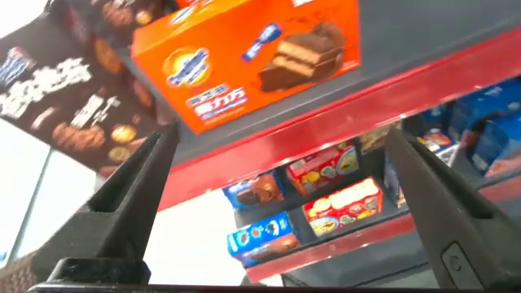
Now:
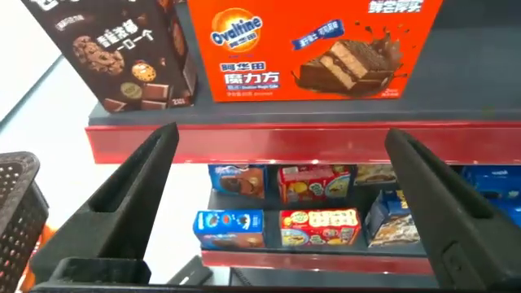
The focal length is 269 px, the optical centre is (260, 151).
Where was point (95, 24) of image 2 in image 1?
[64, 111]
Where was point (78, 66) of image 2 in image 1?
[65, 150]
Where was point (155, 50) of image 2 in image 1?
[125, 111]
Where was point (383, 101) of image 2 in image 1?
[348, 74]
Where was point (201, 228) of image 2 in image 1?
[236, 249]
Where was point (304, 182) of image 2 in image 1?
[315, 170]
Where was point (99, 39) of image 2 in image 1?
[74, 121]
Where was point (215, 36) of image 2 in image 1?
[172, 79]
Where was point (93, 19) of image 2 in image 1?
[60, 107]
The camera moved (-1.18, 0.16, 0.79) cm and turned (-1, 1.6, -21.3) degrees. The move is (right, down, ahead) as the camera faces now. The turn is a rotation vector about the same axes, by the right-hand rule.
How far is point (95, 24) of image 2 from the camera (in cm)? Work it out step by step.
Match in image 1: (64, 111)
Lens distortion: small
Corrected for the turn = (64, 111) rotated by (1, -1.6, 21.3) degrees = (81, 34)
Disparity in x = 81 - 95 = -14 px
Pixels from centre = 81 - 260 = -179 px
Depth = (focal length * move right - pixels from centre * move ahead) / disparity = (269 * (-1.18) - (-179) * 0.79) / (-14) = (-317.42 - (-141.41)) / (-14) = -176.01 / (-14) = 12.6 cm
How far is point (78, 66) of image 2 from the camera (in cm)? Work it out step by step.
Match in image 1: (65, 150)
Lens distortion: small
Corrected for the turn = (65, 150) rotated by (1, -1.6, 21.3) degrees = (68, 72)
Disparity in x = 68 - 78 = -10 px
Pixels from centre = 68 - 260 = -192 px
Depth = (focal length * move right - pixels from centre * move ahead) / disparity = (269 * (-1.18) - (-192) * 0.79) / (-10) = (-317.42 - (-151.68)) / (-10) = -165.74 / (-10) = 16.6 cm
